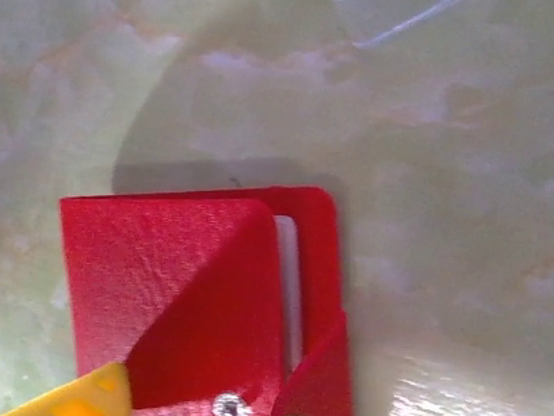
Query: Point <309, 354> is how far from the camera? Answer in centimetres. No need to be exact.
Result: 12 centimetres
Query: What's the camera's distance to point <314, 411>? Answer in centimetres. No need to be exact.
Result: 11 centimetres
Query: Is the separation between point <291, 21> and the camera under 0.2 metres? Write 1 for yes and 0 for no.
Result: 1
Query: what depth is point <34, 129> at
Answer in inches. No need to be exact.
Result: 7 inches
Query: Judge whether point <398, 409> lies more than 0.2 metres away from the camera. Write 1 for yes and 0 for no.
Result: 0
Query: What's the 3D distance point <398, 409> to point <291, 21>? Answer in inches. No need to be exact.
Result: 4 inches
